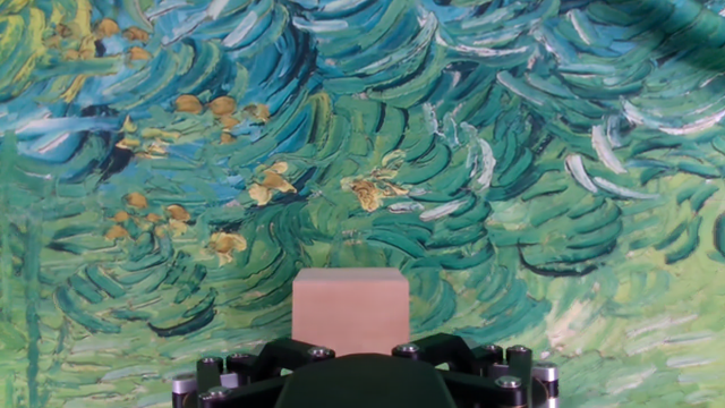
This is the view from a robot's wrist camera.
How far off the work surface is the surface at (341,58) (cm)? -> ~0.0 centimeters
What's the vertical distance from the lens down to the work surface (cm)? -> ~32.4 centimeters
